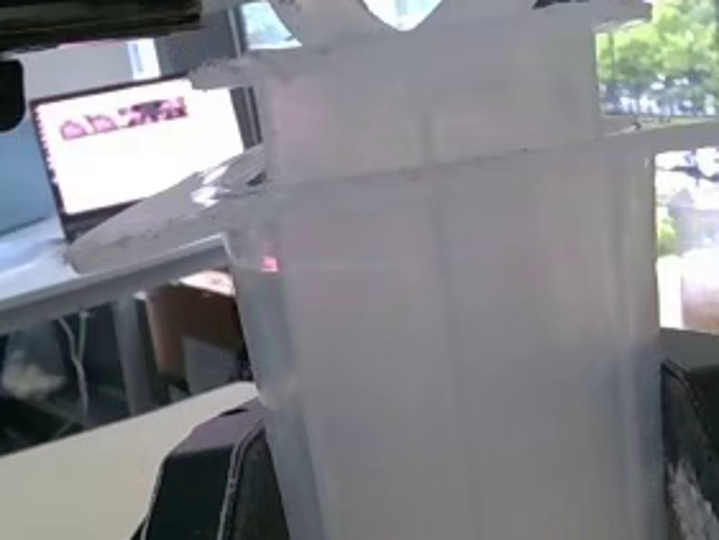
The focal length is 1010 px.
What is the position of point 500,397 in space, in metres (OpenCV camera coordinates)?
(0.011, 0.010, 0.076)

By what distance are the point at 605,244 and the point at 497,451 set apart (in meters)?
0.018

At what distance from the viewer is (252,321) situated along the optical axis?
8.1cm

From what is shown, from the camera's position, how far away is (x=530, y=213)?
0.241 feet

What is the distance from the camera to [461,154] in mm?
73

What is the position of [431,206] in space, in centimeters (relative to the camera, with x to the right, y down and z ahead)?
(0.5, -0.4, 7.2)

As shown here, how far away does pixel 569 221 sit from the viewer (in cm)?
7.4

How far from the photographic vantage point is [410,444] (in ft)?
0.251

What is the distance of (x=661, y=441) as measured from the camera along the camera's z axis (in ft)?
0.271

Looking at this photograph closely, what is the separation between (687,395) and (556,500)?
1.3cm

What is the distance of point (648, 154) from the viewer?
77 millimetres

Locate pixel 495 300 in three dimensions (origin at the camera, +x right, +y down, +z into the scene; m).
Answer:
(0.010, 0.002, 0.074)

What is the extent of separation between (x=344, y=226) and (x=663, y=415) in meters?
0.031

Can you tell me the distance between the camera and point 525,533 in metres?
0.079

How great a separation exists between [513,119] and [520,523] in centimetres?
3.1

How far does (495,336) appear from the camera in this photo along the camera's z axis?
0.075 m

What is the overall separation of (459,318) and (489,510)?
1.6 cm
